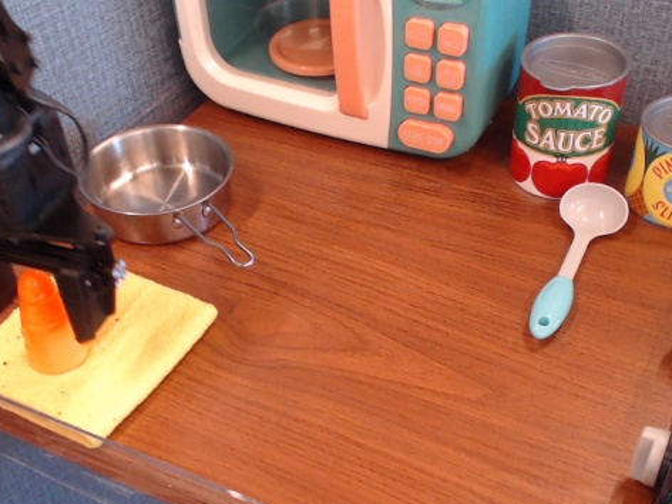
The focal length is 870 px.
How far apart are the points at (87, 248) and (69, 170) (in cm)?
4.3
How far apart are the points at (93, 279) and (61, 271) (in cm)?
1.4
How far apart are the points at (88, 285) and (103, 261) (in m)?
0.013
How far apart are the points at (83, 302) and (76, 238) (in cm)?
3.4
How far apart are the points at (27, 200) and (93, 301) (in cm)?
5.4
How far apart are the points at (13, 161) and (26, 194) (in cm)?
1.8
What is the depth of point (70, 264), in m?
0.397
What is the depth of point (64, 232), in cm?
39.0
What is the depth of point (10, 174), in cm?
37.2
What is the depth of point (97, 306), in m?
0.430
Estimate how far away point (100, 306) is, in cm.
43.3
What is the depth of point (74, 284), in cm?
40.0
